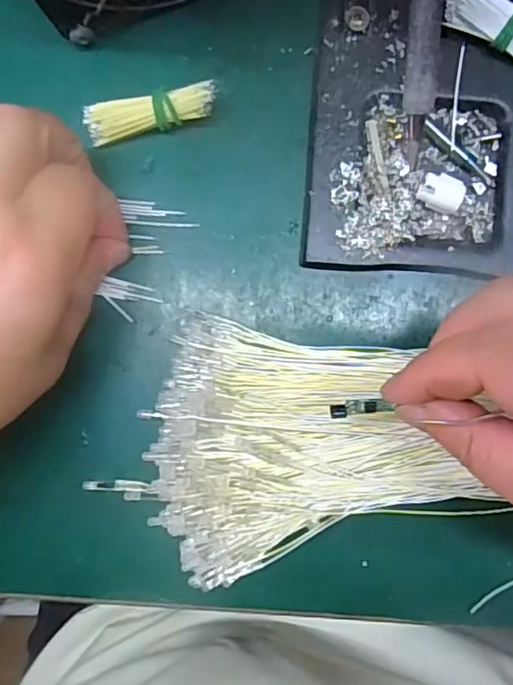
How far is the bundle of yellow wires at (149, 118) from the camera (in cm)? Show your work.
Edge pixels: (85, 127), (215, 97)
Real span ≈ 5.4 cm
Span in the image = √((215 − 85)² + (127 − 97)²) = 133 px
Focal length ≈ 610 px
Distance from the camera = focal length × real span ÷ span in the image = 610 × 5.4 ÷ 133 = 24.8 cm
